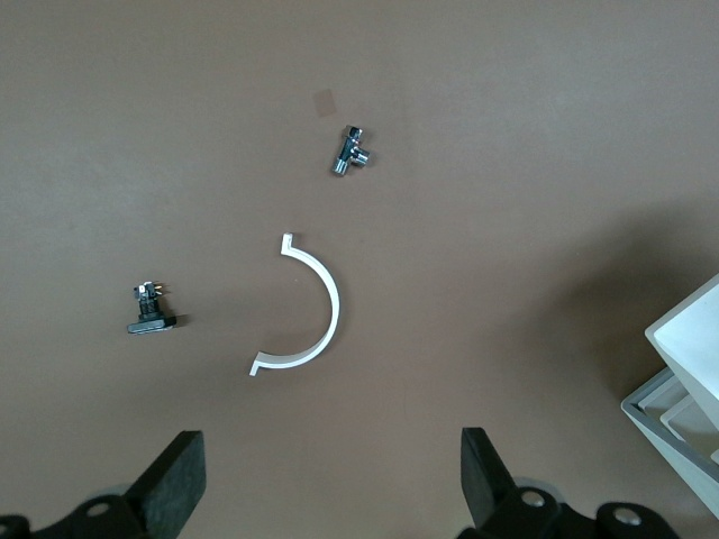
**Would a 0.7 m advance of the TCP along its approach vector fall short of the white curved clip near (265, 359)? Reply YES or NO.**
NO

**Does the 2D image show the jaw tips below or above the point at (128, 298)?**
below

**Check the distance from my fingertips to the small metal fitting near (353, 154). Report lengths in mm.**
around 425 mm

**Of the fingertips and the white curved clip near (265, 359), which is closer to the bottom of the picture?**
the fingertips

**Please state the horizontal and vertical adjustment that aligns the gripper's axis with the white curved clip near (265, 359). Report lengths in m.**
left: 0.119 m, then down: 0.087 m

